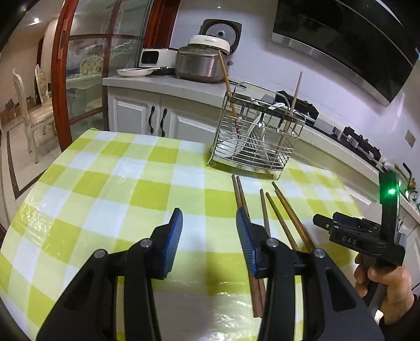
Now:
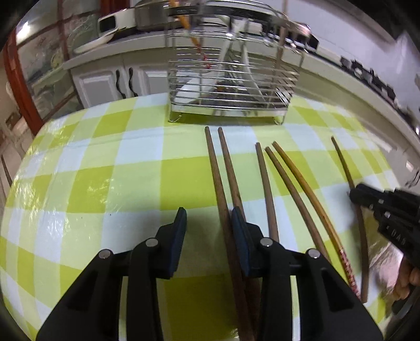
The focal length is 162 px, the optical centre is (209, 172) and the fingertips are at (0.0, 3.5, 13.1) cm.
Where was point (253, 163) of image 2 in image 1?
[258, 201]
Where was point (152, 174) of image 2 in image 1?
[198, 196]
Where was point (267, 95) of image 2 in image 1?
[271, 161]
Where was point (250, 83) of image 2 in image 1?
[263, 152]
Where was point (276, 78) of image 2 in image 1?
[279, 151]
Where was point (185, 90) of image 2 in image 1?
[221, 148]
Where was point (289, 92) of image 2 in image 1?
[286, 160]
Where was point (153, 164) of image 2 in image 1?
[198, 190]
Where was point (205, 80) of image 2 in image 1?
[235, 145]
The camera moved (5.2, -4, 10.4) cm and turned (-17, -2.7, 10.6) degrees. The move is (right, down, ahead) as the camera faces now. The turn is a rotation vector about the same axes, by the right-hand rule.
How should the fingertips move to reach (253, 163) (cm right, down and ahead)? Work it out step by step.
In image 1: (258, 201)
Lens distortion: small
Corrected for the turn = (258, 201) rotated by (17, 2.7, -10.6) degrees = (267, 142)
Shift in y = 142 - 163 = -21 px
Pixels from centre = 142 - 172 = -30 px
Depth = (focal length * move down - pixels from centre * move ahead) / shift = (162 * (-4) - (-30) * 10.4) / (-21) = (-648 - (-312)) / (-21) = -336 / (-21) = 16.0 cm
Right of the camera = (x - centre x) * depth / focal length = (253 - 209) * 16.0 / 162 = 4.3 cm
Down from the camera = (y - centre y) * depth / focal length = (163 - 172) * 16.0 / 162 = -0.9 cm
From the fingertips = (right, down, depth) - fingertips = (4.3, -0.9, 16.0) - (0.0, 3.5, 13.1) = (4.3, -4.4, 2.9) cm
If I closed now, would that point be between the fingertips? no
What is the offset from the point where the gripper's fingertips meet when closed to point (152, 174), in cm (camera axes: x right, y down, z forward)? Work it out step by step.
In image 1: (198, 196)
Lens distortion: small
Corrected for the turn = (198, 196) rotated by (17, 2.7, -10.6) degrees = (206, 149)
Shift in x = 206 - 152 = 54 px
Pixels from centre = 206 - 209 = -3 px
Depth = (focal length * move right - pixels from centre * move ahead) / shift = (162 * 5.2 - (-3) * 10.4) / 54 = (842.4 - (-31.2)) / 54 = 873.6 / 54 = 16.2 cm
Right of the camera ≈ -5.9 cm
Down from the camera ≈ 0.2 cm
From the fingertips = (right, down, depth) - fingertips = (-5.9, 0.2, 16.2) - (0.0, 3.5, 13.1) = (-5.9, -3.3, 3.1) cm
If I closed now, would that point be between the fingertips? no
